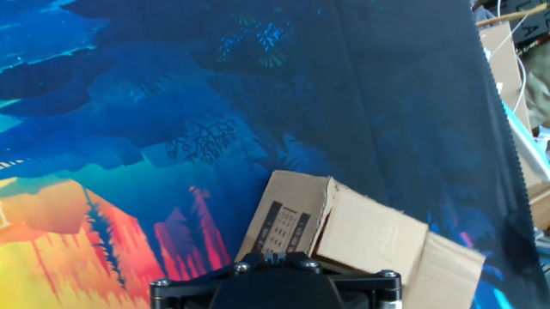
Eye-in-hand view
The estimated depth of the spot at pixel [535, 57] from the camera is 54.8 inches.
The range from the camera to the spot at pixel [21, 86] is 14.0 inches.
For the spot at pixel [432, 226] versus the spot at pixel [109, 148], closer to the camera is the spot at pixel [109, 148].
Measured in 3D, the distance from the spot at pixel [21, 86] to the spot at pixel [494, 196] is 23.9 inches.
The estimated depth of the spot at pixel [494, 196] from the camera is 22.7 inches.
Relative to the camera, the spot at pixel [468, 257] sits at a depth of 13.7 inches.
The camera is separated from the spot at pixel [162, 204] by 15.9 inches.
